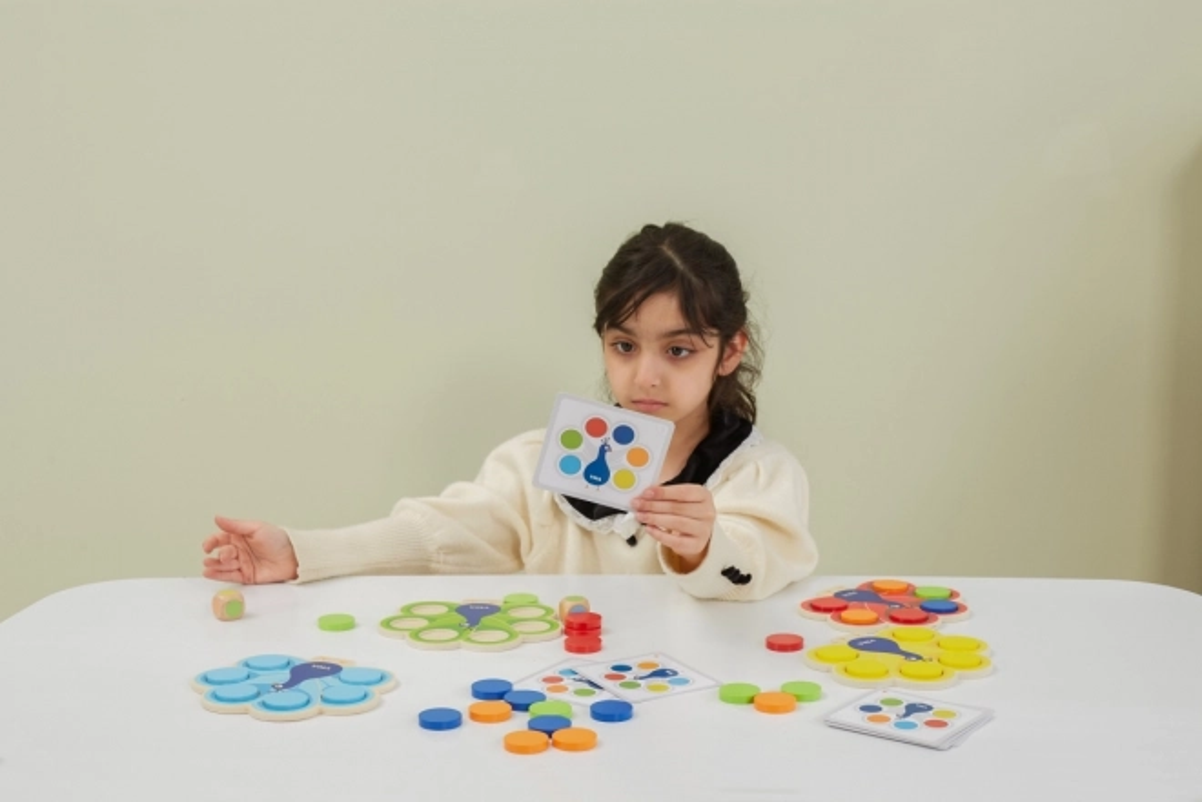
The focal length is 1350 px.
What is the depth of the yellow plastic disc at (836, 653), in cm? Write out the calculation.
Edge pixels: (809, 653), (858, 653)
Physical size ≈ 4.6 cm
Size in pixels = 858 - 809 = 49 px
Distance = focal length · physical size / size in pixels = 1350 · 4.6 / 49 = 126.7 cm
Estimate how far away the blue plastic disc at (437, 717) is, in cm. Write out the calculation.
Edge pixels: (417, 719), (462, 719)
Physical size ≈ 3.6 cm
Size in pixels = 462 - 417 = 45 px
Distance = focal length · physical size / size in pixels = 1350 · 3.6 / 45 = 108.0 cm
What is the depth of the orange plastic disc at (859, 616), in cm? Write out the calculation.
Edge pixels: (838, 616), (879, 616)
Physical size ≈ 4.2 cm
Size in pixels = 879 - 838 = 41 px
Distance = focal length · physical size / size in pixels = 1350 · 4.2 / 41 = 138.3 cm
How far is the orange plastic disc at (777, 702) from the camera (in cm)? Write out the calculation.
Edge pixels: (753, 702), (797, 702)
Physical size ≈ 3.7 cm
Size in pixels = 797 - 753 = 44 px
Distance = focal length · physical size / size in pixels = 1350 · 3.7 / 44 = 113.5 cm
